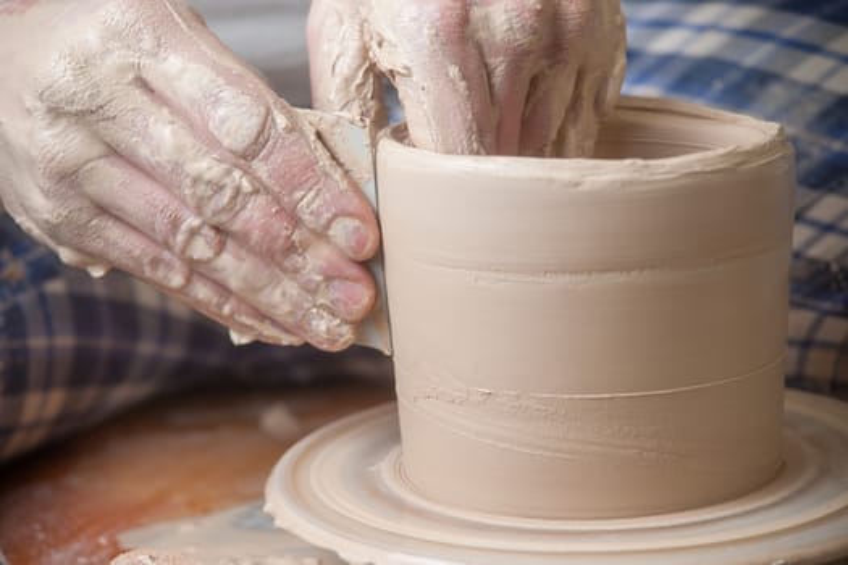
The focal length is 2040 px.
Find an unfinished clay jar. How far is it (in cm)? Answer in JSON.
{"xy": [591, 315], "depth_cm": 68.2}
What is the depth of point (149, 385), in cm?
100.5
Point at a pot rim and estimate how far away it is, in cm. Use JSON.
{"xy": [616, 168], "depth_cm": 67.0}
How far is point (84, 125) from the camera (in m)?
0.765
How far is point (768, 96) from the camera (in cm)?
99.2
